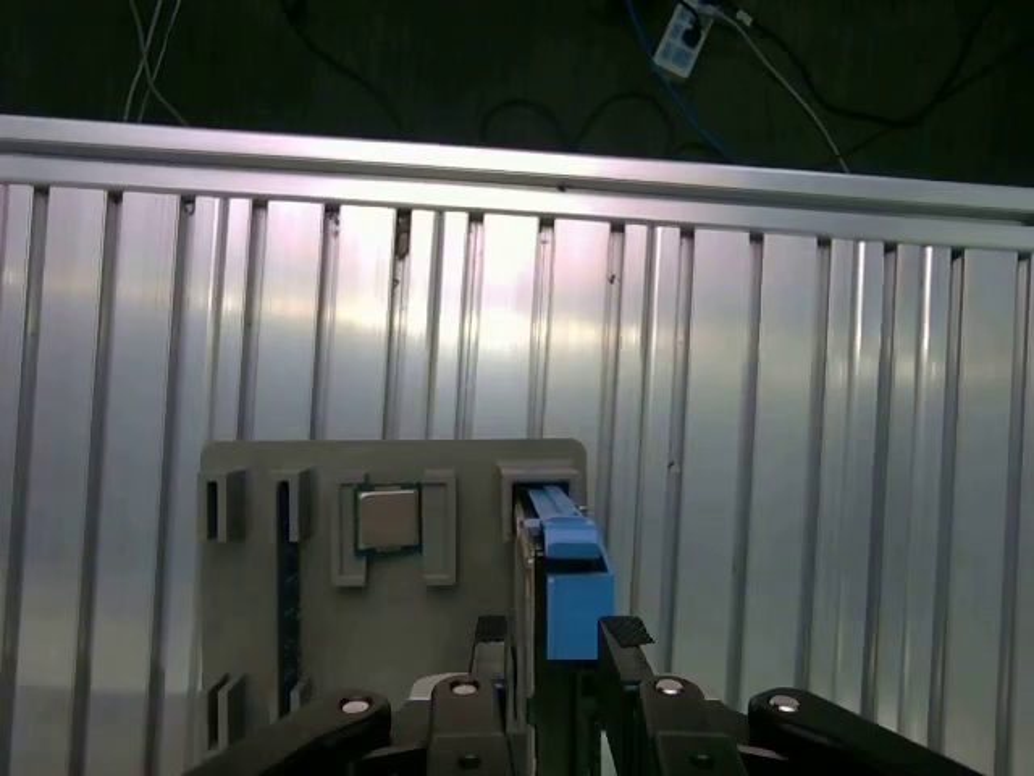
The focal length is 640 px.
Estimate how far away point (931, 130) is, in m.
1.22
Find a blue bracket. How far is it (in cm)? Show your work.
Position in the image: (579, 574)
Edges: (547, 575), (611, 568)
Span in the image = sqrt((611 - 547)^2 + (575 - 568)^2) = 64 px
Actual span: about 2.1 cm
Depth = focal length * actual span / span in the image = 640 * 2.1 / 64 = 21.0 cm
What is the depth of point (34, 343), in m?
0.35
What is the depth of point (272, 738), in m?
0.10
